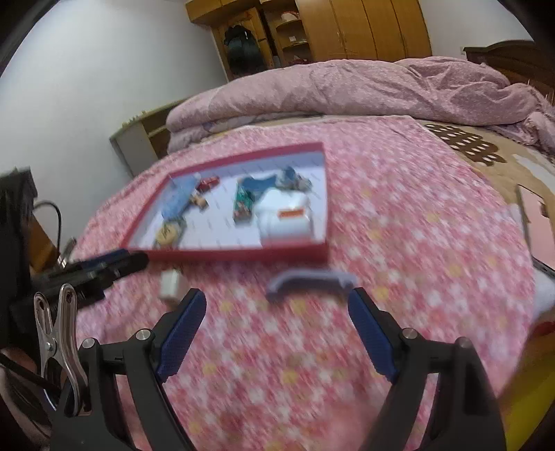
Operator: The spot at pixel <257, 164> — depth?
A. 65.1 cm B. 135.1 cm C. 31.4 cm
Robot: C.
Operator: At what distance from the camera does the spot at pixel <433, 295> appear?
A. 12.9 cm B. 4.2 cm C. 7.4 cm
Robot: A.
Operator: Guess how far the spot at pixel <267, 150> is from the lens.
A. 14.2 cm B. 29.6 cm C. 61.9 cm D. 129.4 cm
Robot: B.
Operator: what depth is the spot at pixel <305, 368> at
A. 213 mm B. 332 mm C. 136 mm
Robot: C.
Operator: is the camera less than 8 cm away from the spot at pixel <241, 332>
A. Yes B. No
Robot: B.
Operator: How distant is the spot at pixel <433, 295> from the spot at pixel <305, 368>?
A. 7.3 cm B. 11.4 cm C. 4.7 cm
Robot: B.
